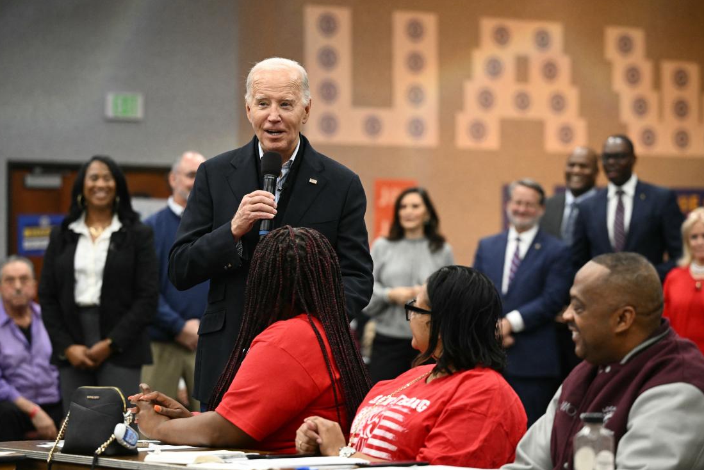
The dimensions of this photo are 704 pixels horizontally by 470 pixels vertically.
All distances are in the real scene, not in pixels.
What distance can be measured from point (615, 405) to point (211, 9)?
1088cm

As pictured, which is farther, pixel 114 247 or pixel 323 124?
pixel 323 124

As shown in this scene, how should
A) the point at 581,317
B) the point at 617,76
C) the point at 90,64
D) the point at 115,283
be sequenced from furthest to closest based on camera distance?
the point at 617,76 → the point at 90,64 → the point at 115,283 → the point at 581,317

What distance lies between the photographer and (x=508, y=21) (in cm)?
1579

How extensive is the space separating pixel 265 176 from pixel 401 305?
504 centimetres

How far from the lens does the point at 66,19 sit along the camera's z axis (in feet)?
45.1

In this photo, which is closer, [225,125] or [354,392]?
[354,392]

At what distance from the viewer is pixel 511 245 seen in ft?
32.4

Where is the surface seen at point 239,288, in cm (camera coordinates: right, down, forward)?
(-30, 14, 524)

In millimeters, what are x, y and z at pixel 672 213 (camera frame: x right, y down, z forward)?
(1614, -106, 9721)

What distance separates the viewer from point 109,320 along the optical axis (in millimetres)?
8263

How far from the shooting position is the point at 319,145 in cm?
1488

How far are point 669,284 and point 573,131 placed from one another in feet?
20.1

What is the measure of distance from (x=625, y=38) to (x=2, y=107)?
5.62 meters

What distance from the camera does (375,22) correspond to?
15131mm

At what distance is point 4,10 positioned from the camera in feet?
44.2

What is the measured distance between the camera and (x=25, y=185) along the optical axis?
1365 centimetres

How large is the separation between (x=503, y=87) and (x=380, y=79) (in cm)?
120

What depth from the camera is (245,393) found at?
433 cm

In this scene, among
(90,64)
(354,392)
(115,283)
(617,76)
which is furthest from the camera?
(617,76)

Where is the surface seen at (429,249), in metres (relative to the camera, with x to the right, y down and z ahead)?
(0.42, 0.08, 10.55)

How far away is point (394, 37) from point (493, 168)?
54.8 inches

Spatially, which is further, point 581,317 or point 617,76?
point 617,76
